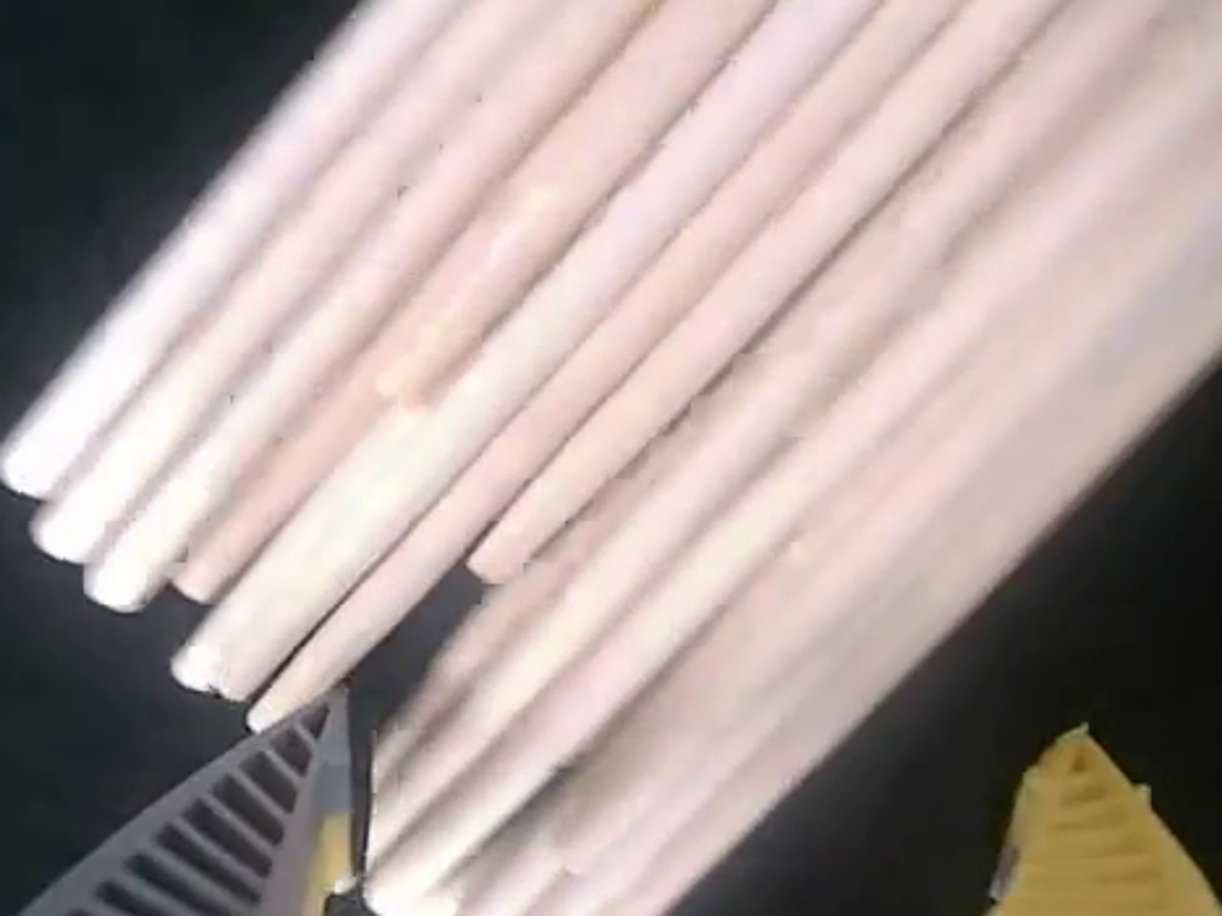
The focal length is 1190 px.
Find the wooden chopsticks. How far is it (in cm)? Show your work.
Position in the image: (736, 406)
Endpoints: (357, 12), (950, 629)
Size in the image = sqrt((950 - 357)^2 + (629 - 12)^2) = 856 px
Actual size ≈ 7.5 cm
Depth = focal length * actual size / size in the image = 1190 * 7.5 / 856 = 10.4 cm
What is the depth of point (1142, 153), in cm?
9.6
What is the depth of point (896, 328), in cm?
10.2
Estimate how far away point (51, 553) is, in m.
0.120
